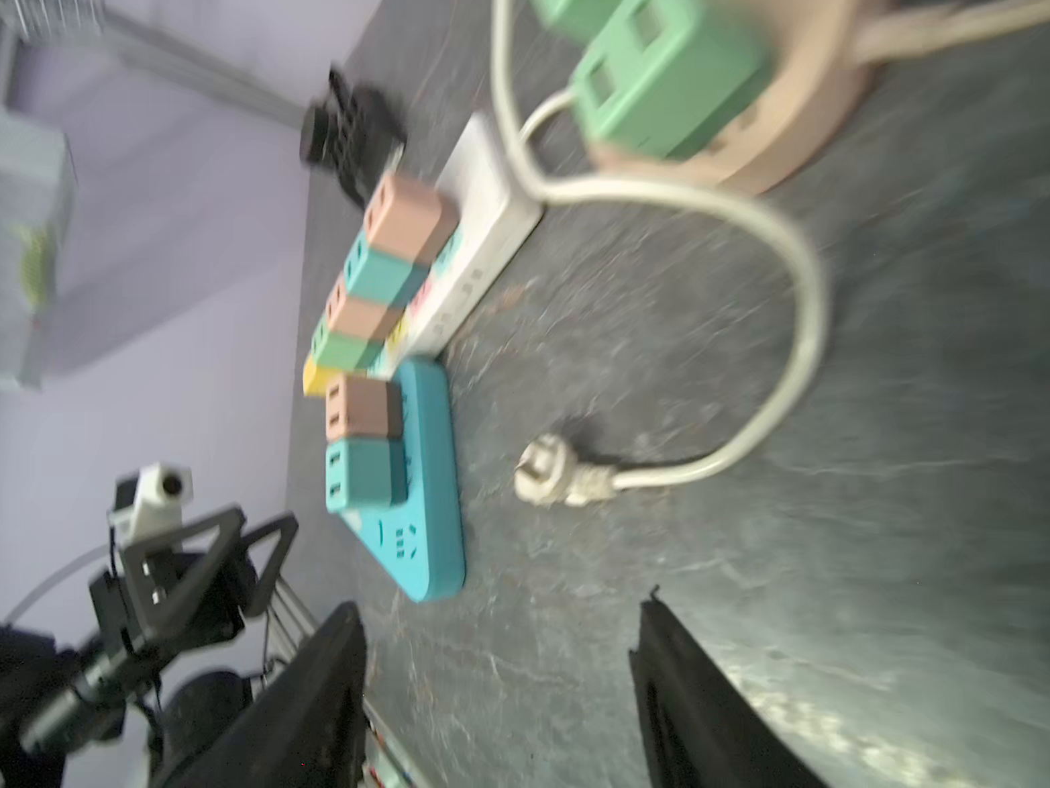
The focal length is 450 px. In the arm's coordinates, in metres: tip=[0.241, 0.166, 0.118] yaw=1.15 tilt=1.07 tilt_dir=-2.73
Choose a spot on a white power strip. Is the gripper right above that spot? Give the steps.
White power strip: at (499, 210)
Where the gripper would land: (746, 566)
Offset right in the image ≈ -0.104 m
Offset up in the image ≈ 0.161 m
Image right, in the arm's axes = (cos(yaw), sin(yaw)) = (cos(1.15), sin(1.15)) = (0.408, 0.913)
Image up, in the arm's axes = (-sin(yaw), cos(yaw)) = (-0.913, 0.408)
Move = offset right × image right + offset up × image up = -0.104 × (0.408, 0.913) + 0.161 × (-0.913, 0.408) = (-0.189, -0.029) m
Goal = tip + move = (0.241, 0.166) + (-0.189, -0.029) = (0.052, 0.137) m
Length of the move = √((-0.189)² + (-0.029)²) = 0.191 m
Lined up (within 0.02 m)? 0.191 ≥ 0.02, so no
